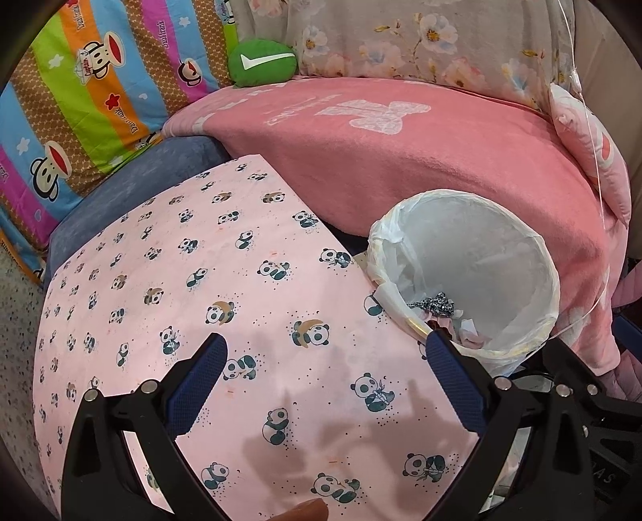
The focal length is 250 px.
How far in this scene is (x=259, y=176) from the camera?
1.362ft

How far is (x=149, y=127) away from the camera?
0.73 metres

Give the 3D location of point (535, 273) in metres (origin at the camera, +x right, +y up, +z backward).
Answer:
(0.282, -0.015, -0.247)

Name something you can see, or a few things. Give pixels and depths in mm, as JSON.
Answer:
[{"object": "panda-print cloth", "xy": [193, 281], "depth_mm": 273}]

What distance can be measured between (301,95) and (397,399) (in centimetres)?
83.6

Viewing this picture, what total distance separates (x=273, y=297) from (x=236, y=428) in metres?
0.14

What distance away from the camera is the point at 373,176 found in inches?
16.98

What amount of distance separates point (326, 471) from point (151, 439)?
0.16 meters

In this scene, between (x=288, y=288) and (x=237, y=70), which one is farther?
(x=237, y=70)

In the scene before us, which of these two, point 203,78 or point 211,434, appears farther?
point 203,78

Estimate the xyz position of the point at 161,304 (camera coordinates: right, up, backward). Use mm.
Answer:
(-206, -52, -253)

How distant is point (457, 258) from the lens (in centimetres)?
38.4

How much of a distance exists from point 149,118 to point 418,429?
1.24m

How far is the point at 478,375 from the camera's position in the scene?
7.1 cm

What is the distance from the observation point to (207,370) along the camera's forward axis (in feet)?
0.29

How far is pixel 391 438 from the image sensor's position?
0.501ft

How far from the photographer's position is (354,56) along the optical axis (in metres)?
0.80
